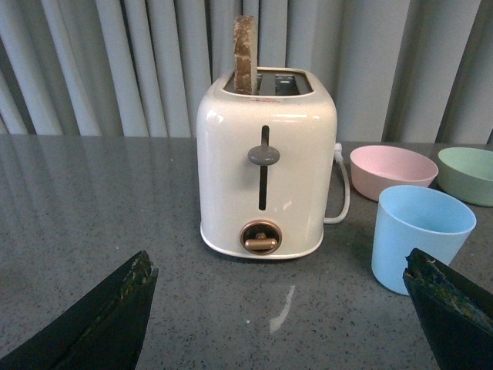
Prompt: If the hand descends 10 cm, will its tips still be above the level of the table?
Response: Yes.

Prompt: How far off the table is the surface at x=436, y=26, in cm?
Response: 21.0 cm.

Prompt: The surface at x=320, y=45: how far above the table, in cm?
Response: 17.6 cm.

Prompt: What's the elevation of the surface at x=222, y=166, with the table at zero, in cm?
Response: 11.1 cm.

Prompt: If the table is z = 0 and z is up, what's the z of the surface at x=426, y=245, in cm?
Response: 6.9 cm.

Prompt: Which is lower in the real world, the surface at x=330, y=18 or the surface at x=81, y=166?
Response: The surface at x=81, y=166.

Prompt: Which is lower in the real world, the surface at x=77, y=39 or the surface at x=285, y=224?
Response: The surface at x=285, y=224.

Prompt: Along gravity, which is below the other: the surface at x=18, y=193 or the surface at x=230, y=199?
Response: The surface at x=18, y=193.

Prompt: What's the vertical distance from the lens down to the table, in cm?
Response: 22.5 cm.

